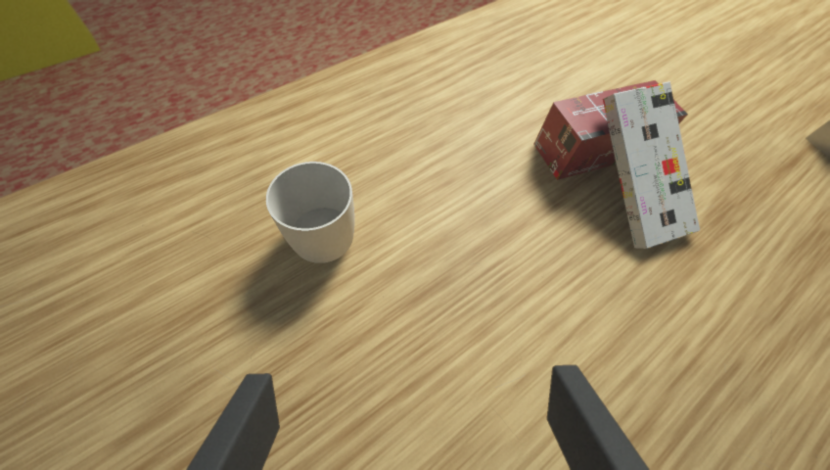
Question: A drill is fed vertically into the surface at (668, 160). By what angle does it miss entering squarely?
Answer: 32°.

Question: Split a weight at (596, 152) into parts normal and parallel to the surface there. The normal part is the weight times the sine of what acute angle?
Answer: 0°.

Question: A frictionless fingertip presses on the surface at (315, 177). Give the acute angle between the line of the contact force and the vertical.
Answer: 89°.

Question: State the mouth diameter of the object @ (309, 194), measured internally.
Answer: 4.5 centimetres.

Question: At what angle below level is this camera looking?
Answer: 60°.

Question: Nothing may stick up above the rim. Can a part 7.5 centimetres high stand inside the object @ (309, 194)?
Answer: No.

